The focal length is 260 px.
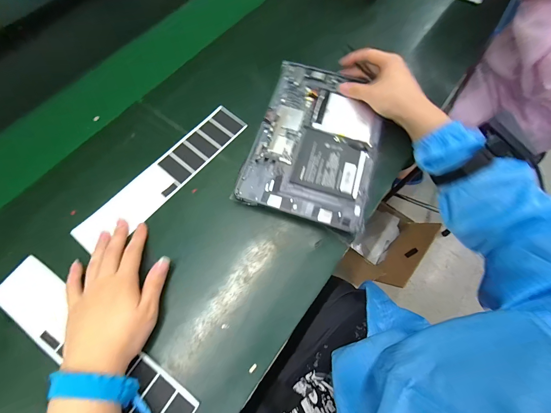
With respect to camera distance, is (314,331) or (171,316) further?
(314,331)

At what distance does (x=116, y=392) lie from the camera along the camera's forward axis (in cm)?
23.7

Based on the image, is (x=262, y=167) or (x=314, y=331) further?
(x=314, y=331)

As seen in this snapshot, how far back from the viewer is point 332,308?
469mm

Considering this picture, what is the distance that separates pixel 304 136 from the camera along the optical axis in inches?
15.05

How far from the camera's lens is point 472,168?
339 millimetres

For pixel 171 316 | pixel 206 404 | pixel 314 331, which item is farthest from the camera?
pixel 314 331

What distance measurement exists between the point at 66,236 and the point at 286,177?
29.1cm

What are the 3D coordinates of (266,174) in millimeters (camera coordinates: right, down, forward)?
(-12, -43, 357)

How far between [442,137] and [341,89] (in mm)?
160

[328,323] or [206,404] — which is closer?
[206,404]

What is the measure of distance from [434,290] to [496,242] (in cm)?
80.8

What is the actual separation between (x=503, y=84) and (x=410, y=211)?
0.535m

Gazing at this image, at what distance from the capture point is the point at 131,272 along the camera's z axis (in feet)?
0.985

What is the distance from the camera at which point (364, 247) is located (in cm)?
104.0

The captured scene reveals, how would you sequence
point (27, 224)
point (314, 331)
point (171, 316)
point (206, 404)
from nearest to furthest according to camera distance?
1. point (206, 404)
2. point (171, 316)
3. point (27, 224)
4. point (314, 331)

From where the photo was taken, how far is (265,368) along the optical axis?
0.293 meters

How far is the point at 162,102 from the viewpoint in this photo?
0.425 m

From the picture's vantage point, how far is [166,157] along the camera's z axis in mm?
383

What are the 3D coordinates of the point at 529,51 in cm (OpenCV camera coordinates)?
(44.0, -26.8, 45.8)

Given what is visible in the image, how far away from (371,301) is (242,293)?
26.6 cm

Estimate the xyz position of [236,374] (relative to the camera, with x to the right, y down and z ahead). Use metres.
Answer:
(-0.042, 0.184, 0.290)

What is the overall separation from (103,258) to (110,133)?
0.638 feet
